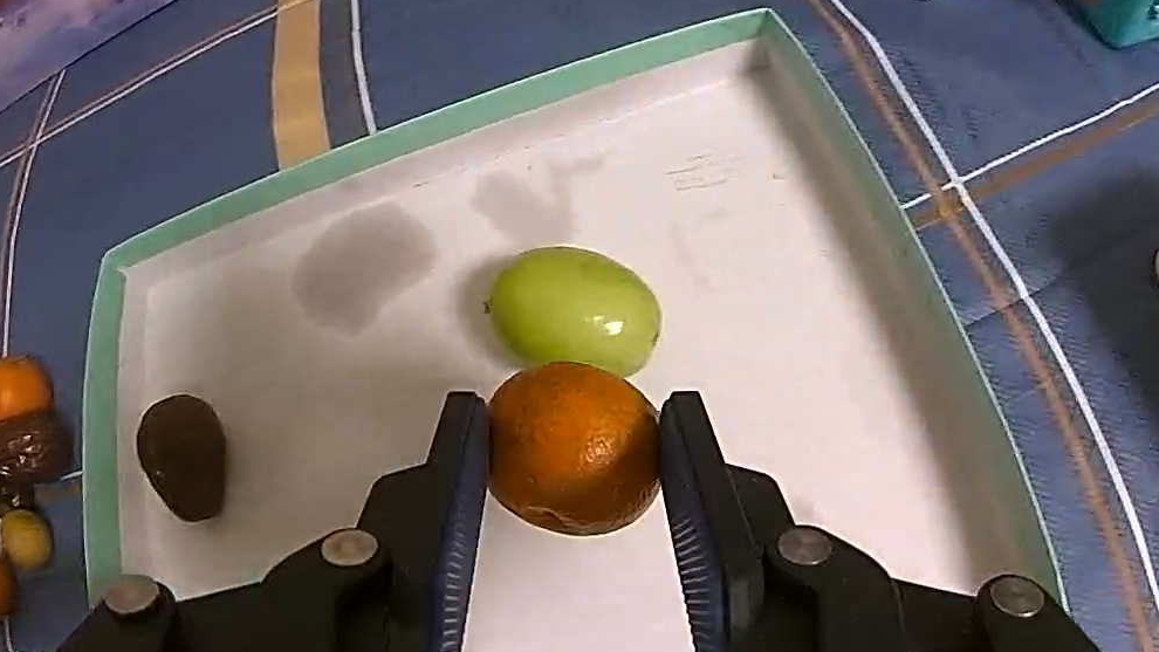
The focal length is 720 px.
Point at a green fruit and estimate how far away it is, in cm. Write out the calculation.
Position in the image: (559, 303)
Opposite edges: (489, 298), (661, 319)
Span in the image = sqrt((661 - 489)^2 + (319 - 298)^2) = 173 px
True span ≈ 4.9 cm
Depth = focal length * true span / span in the image = 720 * 4.9 / 173 = 20.4 cm
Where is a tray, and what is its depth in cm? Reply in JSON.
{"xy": [319, 303], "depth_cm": 25.3}
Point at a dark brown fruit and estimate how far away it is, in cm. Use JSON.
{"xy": [182, 436], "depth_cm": 20.8}
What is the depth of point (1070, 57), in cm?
23.2
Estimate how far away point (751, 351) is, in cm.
21.0
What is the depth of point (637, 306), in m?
0.194
